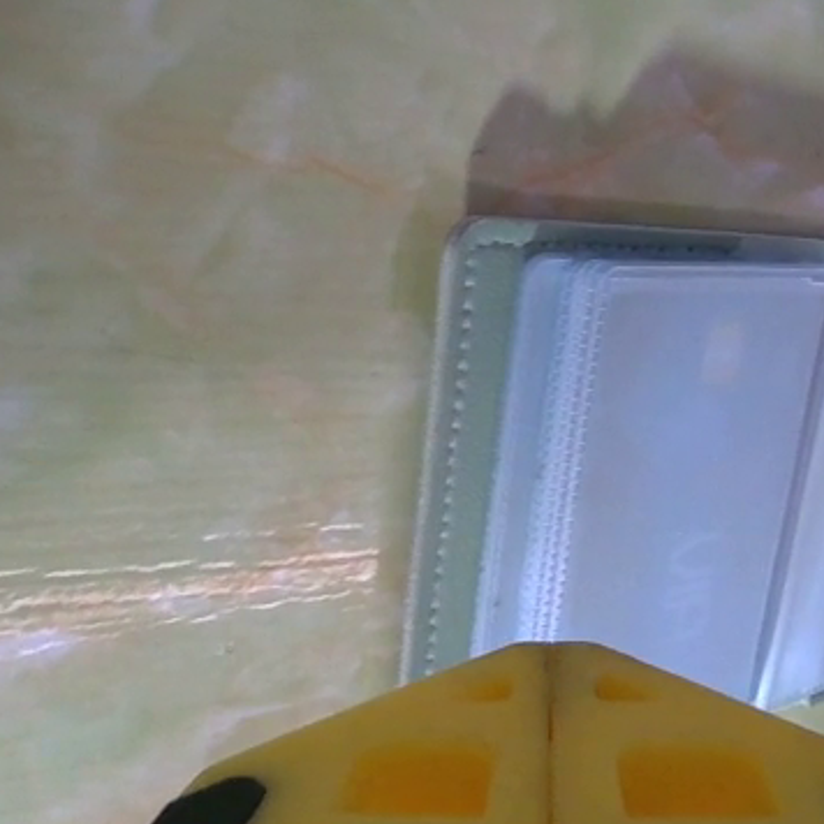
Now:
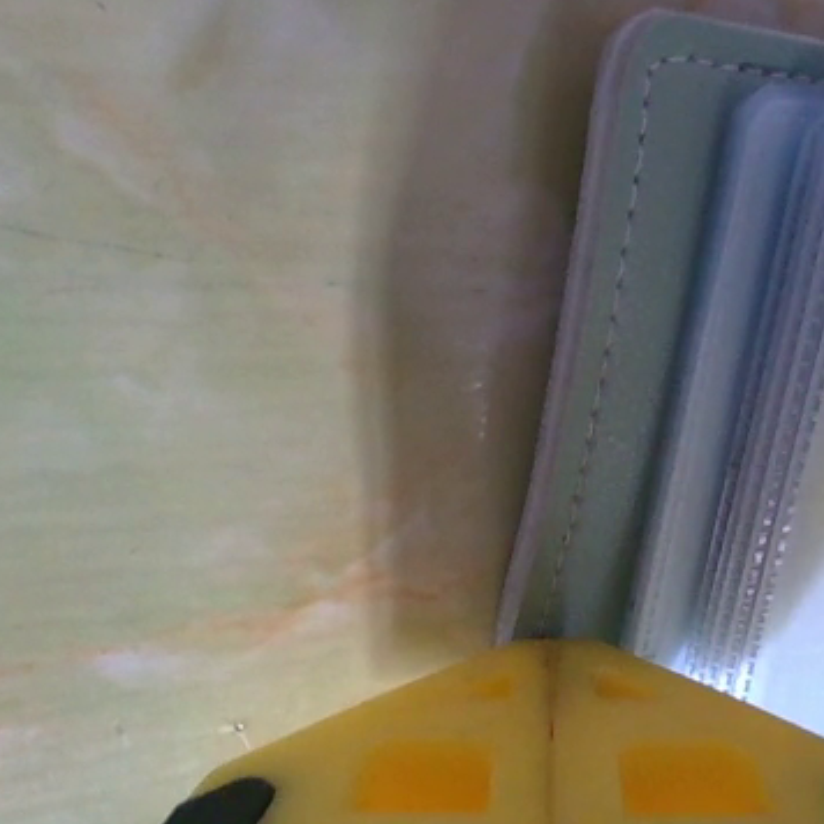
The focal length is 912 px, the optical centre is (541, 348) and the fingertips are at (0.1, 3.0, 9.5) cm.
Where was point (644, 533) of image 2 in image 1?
[488, 524]
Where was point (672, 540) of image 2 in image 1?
[505, 528]
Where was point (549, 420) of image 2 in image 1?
[422, 450]
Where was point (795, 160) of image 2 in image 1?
[559, 295]
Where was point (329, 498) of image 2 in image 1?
[287, 500]
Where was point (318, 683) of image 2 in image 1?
[281, 621]
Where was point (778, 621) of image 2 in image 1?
[578, 581]
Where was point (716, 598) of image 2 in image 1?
[535, 563]
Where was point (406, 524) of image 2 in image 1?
[334, 517]
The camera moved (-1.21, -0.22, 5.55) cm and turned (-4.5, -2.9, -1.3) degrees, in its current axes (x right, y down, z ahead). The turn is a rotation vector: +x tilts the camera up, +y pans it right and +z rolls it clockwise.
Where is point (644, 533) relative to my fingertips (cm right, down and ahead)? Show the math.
Match in image 1: (488, 524)
Lens distortion: small
With the camera's turn undone = (488, 524) rotated by (4.5, 2.9, 1.3) degrees = (531, 450)
Parallax in x = 531 - 644 = -113 px
Pixels from centre = 531 - 541 = -10 px
Depth = (focal length × move right - pixels from centre × move ahead) / parallax = (912 × (-1.21) - (-10) × 5.55) / (-113) = (-1103.52 - (-55.5)) / (-113) = -1048.02 / (-113) = 9.3 cm
Right of the camera = (x - centre x) × depth / focal length = (644 - 541) × 9.3 / 912 = 1.1 cm
Down from the camera = (y - centre y) × depth / focal length = (533 - 348) × 9.3 / 912 = 1.9 cm
From the fingertips = (right, down, depth) - fingertips = (1.1, 1.9, 9.3) - (0.1, 3.0, 9.5) = (1.0, -1.1, -0.2) cm
Between the fingers? maybe
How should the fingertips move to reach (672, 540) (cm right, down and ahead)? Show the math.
Match in image 1: (505, 528)
Lens distortion: small
With the camera's turn undone = (505, 528) rotated by (4.5, 2.9, 1.3) degrees = (548, 454)
Parallax in x = 548 - 672 = -124 px
Pixels from centre = 548 - 541 = 7 px
Depth = (focal length × move right - pixels from centre × move ahead) / parallax = (912 × (-1.21) - 7 × 5.55) / (-124) = (-1103.52 - 38.85) / (-124) = -1142.37 / (-124) = 9.2 cm
Right of the camera = (x - centre x) × depth / focal length = (672 - 541) × 9.2 / 912 = 1.3 cm
Down from the camera = (y - centre y) × depth / focal length = (540 - 348) × 9.2 / 912 = 1.9 cm
From the fingertips = (right, down, depth) - fingertips = (1.3, 1.9, 9.2) - (0.1, 3.0, 9.5) = (1.2, -1.1, -0.3) cm
Between the fingers? maybe
